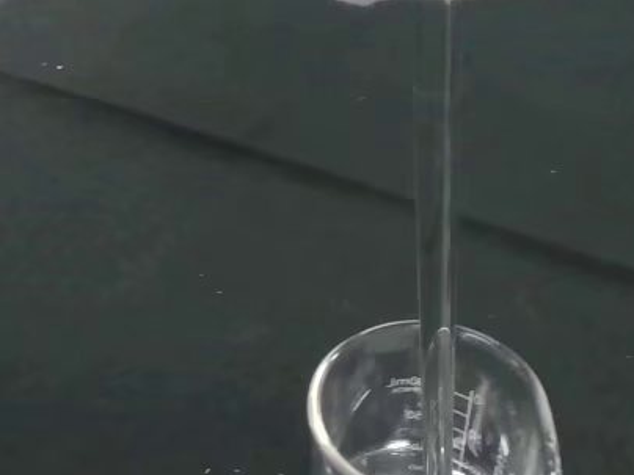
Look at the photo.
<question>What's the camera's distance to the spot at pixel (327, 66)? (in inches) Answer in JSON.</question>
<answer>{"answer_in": 23.4}</answer>
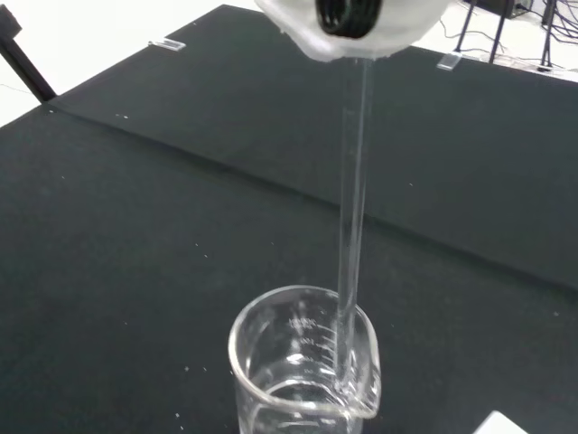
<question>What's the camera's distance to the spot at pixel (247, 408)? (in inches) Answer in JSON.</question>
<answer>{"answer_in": 10.2}</answer>
